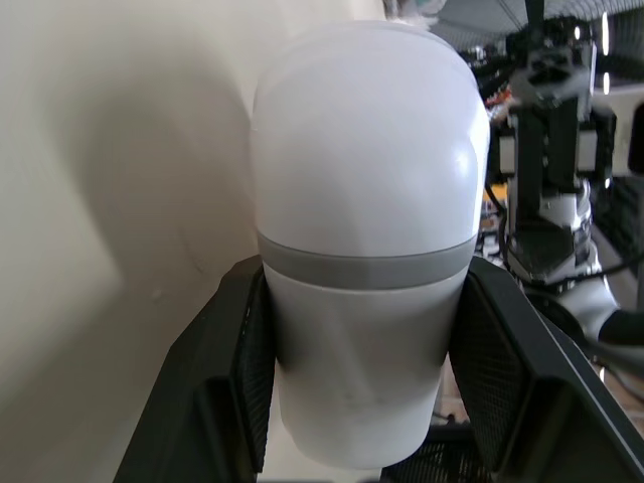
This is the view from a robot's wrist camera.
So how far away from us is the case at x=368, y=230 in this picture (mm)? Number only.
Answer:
63
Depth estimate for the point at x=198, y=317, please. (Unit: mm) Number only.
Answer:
70
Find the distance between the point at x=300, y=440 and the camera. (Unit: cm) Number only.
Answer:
9.5
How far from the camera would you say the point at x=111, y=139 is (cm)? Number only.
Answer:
7.8
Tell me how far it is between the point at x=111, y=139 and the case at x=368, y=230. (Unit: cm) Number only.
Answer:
5.5
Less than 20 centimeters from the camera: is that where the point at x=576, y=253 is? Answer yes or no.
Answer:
no
